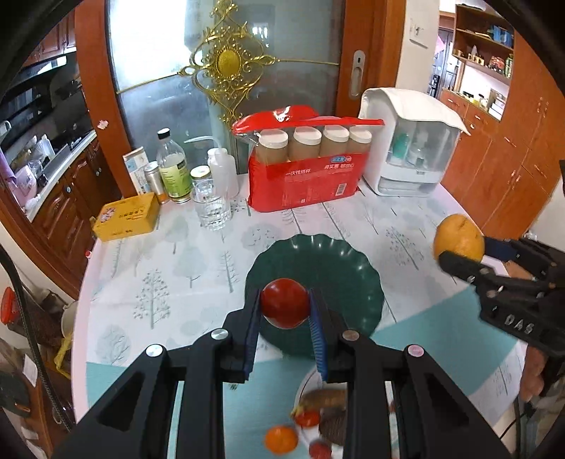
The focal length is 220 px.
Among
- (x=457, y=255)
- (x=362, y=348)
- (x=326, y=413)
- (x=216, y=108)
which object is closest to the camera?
(x=362, y=348)

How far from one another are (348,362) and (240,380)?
1.52 inches

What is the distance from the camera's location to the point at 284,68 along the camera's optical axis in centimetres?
43.3

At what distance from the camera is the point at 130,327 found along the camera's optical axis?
1.027 feet

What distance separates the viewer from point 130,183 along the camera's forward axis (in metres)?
0.517

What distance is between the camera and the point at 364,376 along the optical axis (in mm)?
53

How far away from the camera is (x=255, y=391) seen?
26.8 cm

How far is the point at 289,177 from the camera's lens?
1.404 feet

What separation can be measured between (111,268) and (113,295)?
0.077 metres

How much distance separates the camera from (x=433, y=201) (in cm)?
56.6

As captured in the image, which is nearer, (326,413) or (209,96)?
(326,413)

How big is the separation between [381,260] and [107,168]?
2.080 meters

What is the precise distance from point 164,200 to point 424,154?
2.358 ft

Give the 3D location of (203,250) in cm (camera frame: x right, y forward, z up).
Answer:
(-16.3, 43.4, -2.4)

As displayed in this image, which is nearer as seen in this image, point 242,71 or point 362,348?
point 362,348

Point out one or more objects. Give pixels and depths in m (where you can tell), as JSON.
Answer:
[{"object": "dark avocado", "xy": [334, 425]}, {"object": "brown banana", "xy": [322, 395], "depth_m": 0.236}, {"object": "large orange", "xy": [459, 237], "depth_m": 0.136}, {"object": "table", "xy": [169, 254], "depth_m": 0.426}, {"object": "small red tomato", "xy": [285, 303], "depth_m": 0.109}]

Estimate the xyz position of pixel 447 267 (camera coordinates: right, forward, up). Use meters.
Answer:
(0.135, 0.139, -0.023)

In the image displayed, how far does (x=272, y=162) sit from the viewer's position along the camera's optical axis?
384 millimetres
